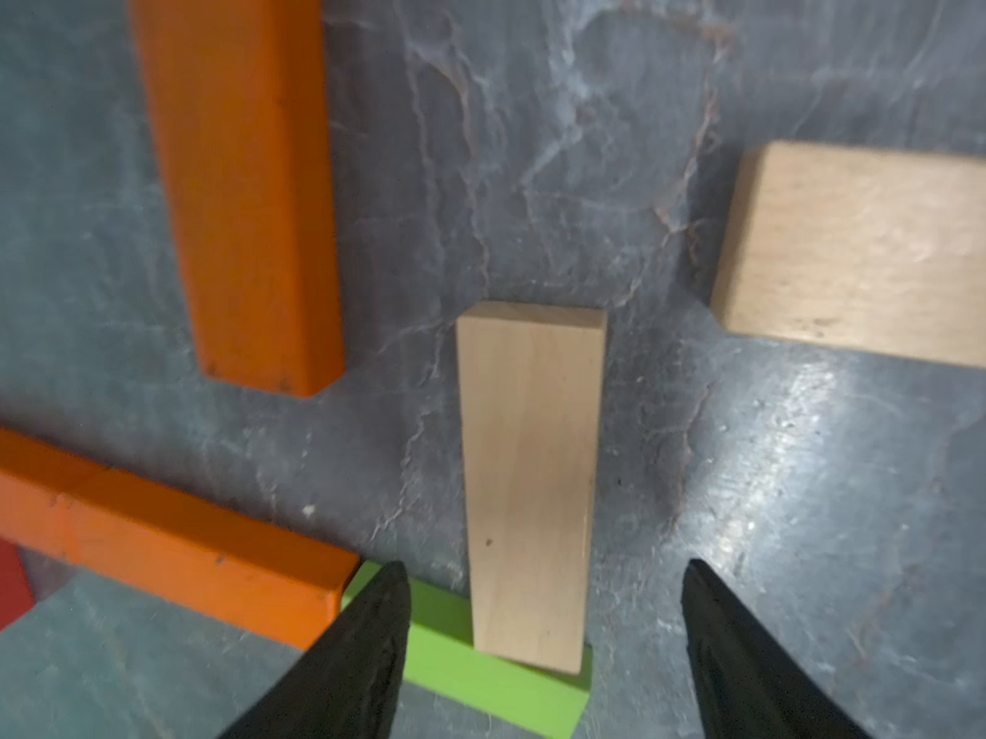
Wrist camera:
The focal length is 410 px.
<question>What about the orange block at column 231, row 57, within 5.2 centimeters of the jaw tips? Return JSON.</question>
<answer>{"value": false}</answer>
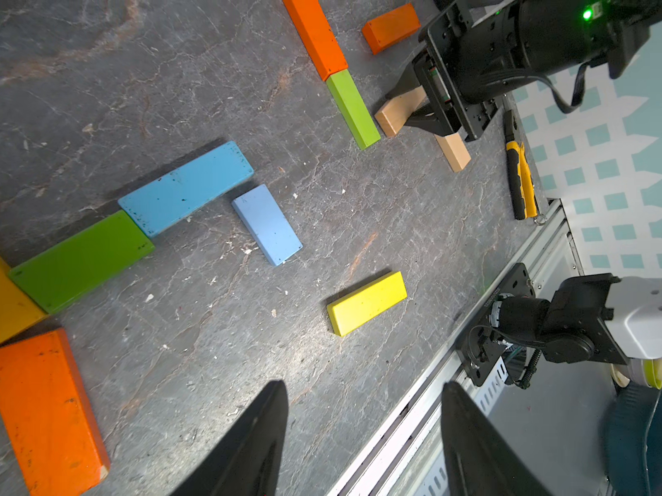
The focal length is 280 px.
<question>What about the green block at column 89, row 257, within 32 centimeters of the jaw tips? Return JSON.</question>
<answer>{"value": true}</answer>
